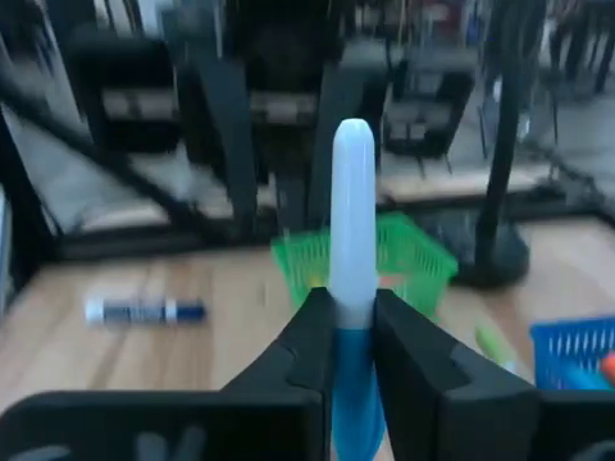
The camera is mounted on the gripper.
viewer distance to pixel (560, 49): 151.9 inches
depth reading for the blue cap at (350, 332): 3.7 inches
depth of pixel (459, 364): 2.6 inches
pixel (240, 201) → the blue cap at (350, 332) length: 3.1 inches
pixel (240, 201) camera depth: 6.1 inches
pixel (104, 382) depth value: 14.0 inches
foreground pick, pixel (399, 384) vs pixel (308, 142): pixel (399, 384)
